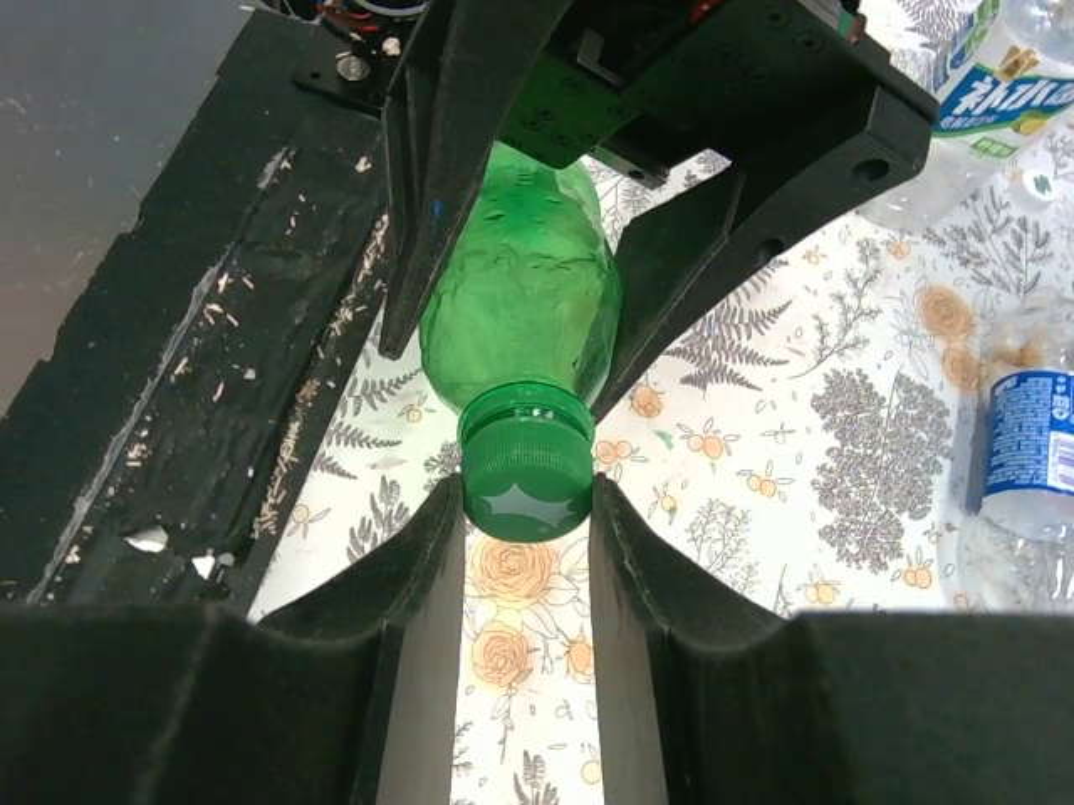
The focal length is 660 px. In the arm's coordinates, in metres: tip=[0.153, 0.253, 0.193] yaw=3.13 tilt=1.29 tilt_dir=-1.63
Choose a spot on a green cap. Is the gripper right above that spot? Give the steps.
Green cap: at (524, 431)
Spot straight below the gripper: (531, 494)
Error right in the picture: about -0.004 m
Error up in the picture: about 0.009 m
Picture right, in the arm's axes = (cos(yaw), sin(yaw)) = (cos(3.13), sin(3.13)) = (-1.000, 0.012)
Picture up, in the arm's axes = (-sin(yaw), cos(yaw)) = (-0.012, -1.000)
Move = error right * picture right + error up * picture up = -0.004 * (-1.000, 0.012) + 0.009 * (-0.012, -1.000) = (0.004, -0.009) m
New position = tip + move = (0.153, 0.253) + (0.004, -0.009) = (0.157, 0.244) m
Length of the move = sqrt(0.004^2 + (-0.009)^2) = 0.010 m
Lined up (within 0.02 m)? 0.010 < 0.02, so yes
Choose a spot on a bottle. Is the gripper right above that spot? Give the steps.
Bottle: at (516, 334)
Spot straight below the gripper: (531, 494)
Error right in the picture: about -0.005 m
Error up in the picture: about 0.039 m
Picture right, in the arm's axes = (cos(yaw), sin(yaw)) = (cos(3.13), sin(3.13)) = (-1.000, 0.012)
Picture up, in the arm's axes = (-sin(yaw), cos(yaw)) = (-0.012, -1.000)
Move = error right * picture right + error up * picture up = -0.005 * (-1.000, 0.012) + 0.039 * (-0.012, -1.000) = (0.005, -0.039) m
New position = tip + move = (0.153, 0.253) + (0.005, -0.039) = (0.158, 0.214) m
Length of the move = sqrt(0.005^2 + (-0.039)^2) = 0.039 m
Lined up (within 0.02 m)? 0.039 >= 0.02, so no
